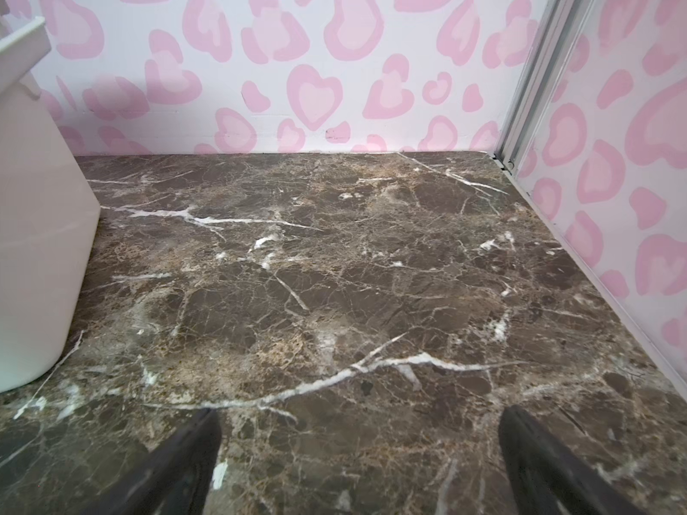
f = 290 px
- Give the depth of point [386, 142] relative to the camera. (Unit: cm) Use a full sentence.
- Measured from the camera, point [386, 142] is 43.4cm away.
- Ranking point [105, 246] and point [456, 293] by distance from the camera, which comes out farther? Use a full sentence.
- As for point [105, 246] and point [456, 293], the farther away is point [105, 246].
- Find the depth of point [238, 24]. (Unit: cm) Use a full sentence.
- Point [238, 24] has a depth from the camera of 33.7cm.
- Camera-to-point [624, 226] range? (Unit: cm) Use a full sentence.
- From the viewpoint of this photo, point [624, 226] is 28.6cm away.
